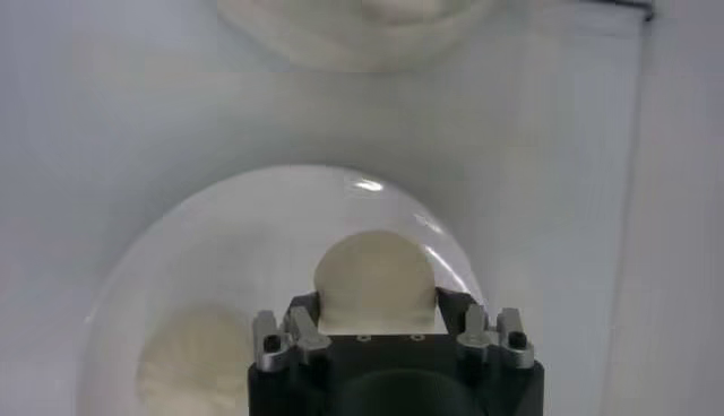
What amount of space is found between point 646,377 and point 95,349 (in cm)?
51.9

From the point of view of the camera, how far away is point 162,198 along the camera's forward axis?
0.919ft

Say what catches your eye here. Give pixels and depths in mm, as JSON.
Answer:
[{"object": "flat white plate", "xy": [227, 227], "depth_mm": 278}]

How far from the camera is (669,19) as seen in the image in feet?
1.32

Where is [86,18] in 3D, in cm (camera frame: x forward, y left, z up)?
(26.7, 20.2, 14.2)

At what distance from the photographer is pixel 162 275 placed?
0.27 metres

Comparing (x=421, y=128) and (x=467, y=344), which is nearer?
(x=467, y=344)

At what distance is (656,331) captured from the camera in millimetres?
404

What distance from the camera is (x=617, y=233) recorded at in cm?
38.9

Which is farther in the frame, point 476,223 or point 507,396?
point 476,223

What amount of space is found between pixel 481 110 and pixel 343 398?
0.976 feet

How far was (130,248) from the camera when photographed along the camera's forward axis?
0.25 meters

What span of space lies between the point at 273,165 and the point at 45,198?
0.524 ft

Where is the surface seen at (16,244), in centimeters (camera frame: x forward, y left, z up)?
(25.7, 24.3, -2.1)

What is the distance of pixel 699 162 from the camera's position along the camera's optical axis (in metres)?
0.42

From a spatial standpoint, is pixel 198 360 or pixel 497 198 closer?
pixel 198 360

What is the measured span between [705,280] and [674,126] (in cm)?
18.0

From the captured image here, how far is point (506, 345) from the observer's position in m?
0.16
